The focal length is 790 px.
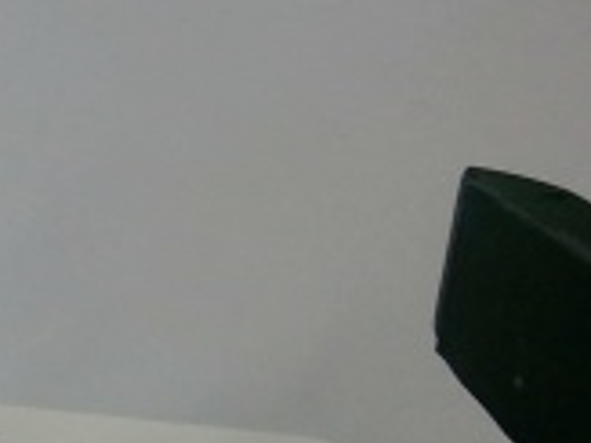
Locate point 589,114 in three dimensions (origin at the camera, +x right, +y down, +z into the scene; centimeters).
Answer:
(10.0, -3.8, 31.2)

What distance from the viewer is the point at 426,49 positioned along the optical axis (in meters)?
0.34

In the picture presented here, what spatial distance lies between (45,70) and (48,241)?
0.319 feet

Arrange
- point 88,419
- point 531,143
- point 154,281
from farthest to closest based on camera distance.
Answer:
1. point 531,143
2. point 154,281
3. point 88,419

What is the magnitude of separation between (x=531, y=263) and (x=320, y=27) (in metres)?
0.26

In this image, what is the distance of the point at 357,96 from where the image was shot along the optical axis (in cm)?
31.0

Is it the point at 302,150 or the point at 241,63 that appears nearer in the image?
the point at 302,150

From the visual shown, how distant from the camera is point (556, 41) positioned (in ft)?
1.14

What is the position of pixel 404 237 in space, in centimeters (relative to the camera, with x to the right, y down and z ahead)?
(3.2, 0.5, 25.7)

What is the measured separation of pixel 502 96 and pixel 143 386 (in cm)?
18.2

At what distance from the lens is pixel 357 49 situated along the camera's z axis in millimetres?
333

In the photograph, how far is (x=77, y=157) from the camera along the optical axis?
0.886ft

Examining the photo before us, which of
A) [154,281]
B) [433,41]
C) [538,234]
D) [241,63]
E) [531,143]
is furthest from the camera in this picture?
[433,41]

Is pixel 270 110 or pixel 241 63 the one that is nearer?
pixel 270 110

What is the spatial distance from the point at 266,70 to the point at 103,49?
0.07 meters

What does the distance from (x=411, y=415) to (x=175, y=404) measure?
0.06 meters

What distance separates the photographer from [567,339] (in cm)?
9.2

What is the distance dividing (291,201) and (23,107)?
4.34 inches

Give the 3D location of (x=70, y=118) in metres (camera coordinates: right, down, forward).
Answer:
(-0.084, -0.039, 0.286)

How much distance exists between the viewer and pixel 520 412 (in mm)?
99

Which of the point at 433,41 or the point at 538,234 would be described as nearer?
the point at 538,234

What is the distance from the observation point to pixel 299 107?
30.2cm

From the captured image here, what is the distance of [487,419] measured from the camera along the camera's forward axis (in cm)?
21.3
